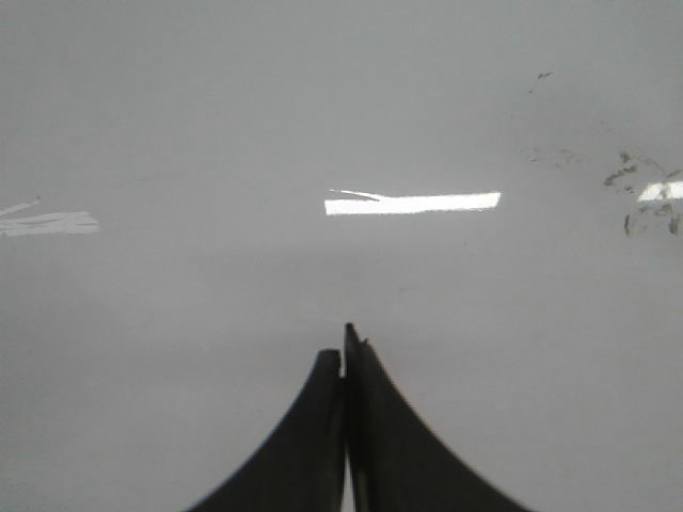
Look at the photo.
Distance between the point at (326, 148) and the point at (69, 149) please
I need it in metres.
0.188
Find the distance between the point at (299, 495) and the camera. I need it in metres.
0.064
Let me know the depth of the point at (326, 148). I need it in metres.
0.375
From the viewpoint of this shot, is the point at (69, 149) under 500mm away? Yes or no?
yes
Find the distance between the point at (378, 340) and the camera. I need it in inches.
14.9
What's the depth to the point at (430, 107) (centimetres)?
37.0
